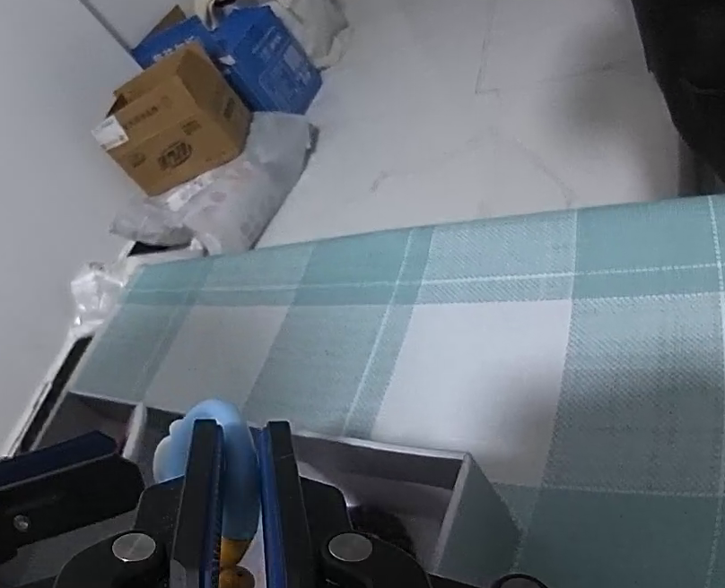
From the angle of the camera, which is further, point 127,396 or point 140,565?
point 127,396

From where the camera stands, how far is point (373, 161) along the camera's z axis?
109.1 cm

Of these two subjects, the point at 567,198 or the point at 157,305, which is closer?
the point at 157,305

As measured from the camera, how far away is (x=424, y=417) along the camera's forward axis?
206 mm

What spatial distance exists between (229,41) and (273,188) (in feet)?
1.260

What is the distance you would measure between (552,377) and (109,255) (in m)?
1.155

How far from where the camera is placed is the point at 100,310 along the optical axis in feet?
3.431

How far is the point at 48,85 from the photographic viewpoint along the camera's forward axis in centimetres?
101.0

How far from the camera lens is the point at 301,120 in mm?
1194

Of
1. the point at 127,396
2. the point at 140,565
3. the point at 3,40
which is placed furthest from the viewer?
the point at 3,40

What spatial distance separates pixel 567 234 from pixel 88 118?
1180 millimetres

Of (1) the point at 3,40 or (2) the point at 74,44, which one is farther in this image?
(2) the point at 74,44

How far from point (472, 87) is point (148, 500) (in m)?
1.145

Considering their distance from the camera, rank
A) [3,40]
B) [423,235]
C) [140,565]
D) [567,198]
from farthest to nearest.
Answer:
[3,40], [567,198], [423,235], [140,565]

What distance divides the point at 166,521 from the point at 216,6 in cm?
142.4

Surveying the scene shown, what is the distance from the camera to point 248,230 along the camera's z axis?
1.060m

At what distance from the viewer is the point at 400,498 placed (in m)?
0.162

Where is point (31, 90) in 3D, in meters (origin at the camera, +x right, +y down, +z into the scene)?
(-0.688, -0.449, 0.974)

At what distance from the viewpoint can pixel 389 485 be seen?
0.155 m

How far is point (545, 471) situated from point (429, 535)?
0.043 m

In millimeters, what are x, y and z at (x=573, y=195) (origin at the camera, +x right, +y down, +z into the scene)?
(332, -147, 807)

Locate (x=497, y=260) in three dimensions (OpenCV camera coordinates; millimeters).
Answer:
(59, -14, 235)

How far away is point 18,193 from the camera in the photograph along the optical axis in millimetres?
959
